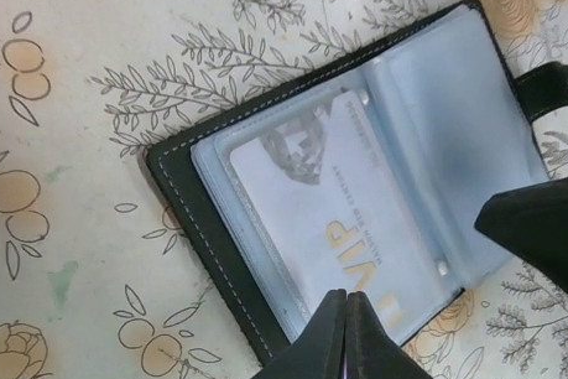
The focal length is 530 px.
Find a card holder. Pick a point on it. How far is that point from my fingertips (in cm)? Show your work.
Where the fingertips would meet: at (347, 301), depth ≈ 14.9 cm
Card holder: at (328, 185), depth ≈ 17.9 cm
Ahead = object depth - fingertip depth = 17.9 - 14.9 = 3.0 cm
Right of the fingertips ≈ -0.7 cm
Down from the fingertips ≈ -3.5 cm
Distance = √(ahead² + right² + down²) = √(3.0² + (-0.7)² + (-3.5)²) = 4.7 cm
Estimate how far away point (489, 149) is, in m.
0.218
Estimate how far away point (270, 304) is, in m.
0.169
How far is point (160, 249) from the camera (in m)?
0.160
